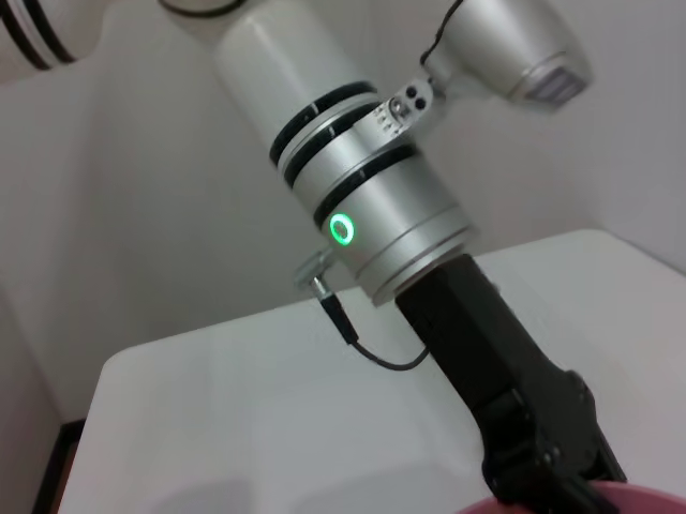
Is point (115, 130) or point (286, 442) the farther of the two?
point (115, 130)

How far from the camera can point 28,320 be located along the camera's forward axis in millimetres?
1664

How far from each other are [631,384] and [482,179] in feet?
1.971

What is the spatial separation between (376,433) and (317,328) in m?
0.194

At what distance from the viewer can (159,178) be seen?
1.438 meters

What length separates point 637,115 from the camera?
62.6 cm

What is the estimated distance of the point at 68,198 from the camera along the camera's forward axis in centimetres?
147.4

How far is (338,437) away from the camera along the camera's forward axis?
20.42 inches

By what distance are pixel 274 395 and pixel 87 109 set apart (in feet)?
3.294

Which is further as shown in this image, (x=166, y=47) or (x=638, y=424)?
(x=166, y=47)

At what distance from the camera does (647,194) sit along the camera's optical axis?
2.126 ft

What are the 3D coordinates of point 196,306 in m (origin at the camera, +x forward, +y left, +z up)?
(1.615, 0.381, -0.120)

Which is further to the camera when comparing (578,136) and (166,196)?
(166,196)

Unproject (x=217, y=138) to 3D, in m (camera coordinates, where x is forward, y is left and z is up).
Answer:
(1.376, 0.282, 0.254)

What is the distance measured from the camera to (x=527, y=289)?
2.199 feet

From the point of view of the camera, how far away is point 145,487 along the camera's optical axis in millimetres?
509

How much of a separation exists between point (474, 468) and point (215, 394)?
0.860 feet

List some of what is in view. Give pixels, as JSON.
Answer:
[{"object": "bowl", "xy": [643, 499]}]
